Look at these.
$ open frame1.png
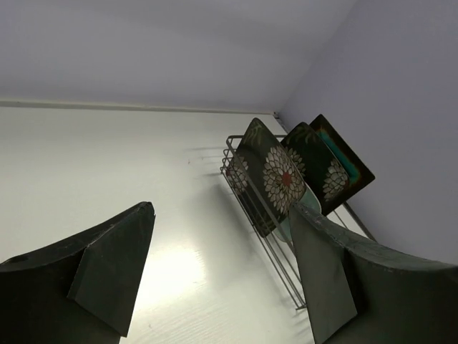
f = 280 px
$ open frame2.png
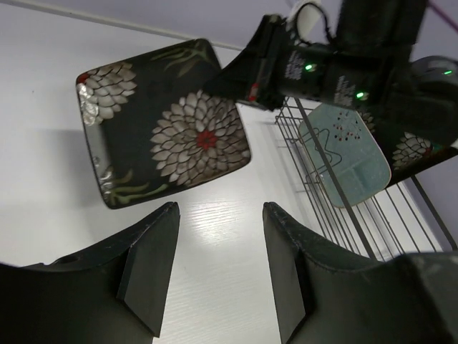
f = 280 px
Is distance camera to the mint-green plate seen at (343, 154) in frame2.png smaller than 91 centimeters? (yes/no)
Yes.
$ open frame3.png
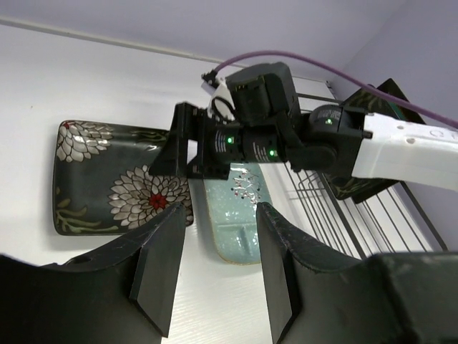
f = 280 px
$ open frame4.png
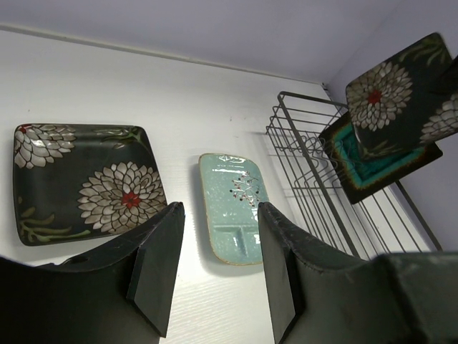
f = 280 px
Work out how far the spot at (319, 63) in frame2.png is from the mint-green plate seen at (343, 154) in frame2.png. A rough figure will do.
29 centimeters.
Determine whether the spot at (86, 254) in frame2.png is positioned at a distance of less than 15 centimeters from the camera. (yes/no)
Yes.
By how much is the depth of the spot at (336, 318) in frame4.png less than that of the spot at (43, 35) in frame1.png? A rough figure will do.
48 centimeters.
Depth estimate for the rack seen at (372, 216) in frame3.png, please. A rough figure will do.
68 centimeters.
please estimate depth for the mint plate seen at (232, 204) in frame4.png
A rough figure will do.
51 centimeters.
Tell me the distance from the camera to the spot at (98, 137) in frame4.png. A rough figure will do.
45 centimeters.
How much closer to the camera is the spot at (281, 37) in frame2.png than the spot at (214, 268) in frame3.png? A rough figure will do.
13 centimeters.
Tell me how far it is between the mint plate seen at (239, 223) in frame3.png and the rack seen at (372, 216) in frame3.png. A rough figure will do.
39 centimeters.
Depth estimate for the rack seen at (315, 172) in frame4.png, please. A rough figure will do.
55 centimeters.
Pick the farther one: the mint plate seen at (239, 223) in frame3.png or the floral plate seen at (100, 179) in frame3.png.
The mint plate.
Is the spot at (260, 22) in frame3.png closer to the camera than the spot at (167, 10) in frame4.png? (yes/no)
No.
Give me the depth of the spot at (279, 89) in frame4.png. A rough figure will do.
84 centimeters.
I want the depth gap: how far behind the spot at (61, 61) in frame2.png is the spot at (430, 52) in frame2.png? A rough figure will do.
27 centimeters.
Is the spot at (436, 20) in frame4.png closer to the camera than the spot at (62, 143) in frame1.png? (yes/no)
No.
